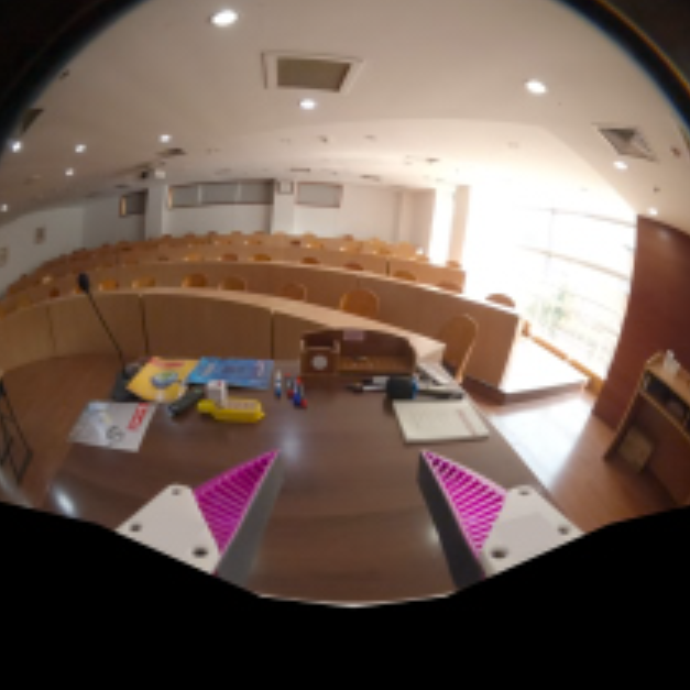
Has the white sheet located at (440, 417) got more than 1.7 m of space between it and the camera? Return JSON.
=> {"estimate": false}
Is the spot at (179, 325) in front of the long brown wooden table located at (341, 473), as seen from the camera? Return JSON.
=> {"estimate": false}
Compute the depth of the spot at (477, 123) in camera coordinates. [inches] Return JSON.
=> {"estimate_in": 63.3}
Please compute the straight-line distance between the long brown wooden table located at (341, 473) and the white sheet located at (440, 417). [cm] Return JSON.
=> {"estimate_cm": 36.1}
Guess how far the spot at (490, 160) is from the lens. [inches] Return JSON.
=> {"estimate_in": 100.1}
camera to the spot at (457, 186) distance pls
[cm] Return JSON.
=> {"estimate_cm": 522.9}
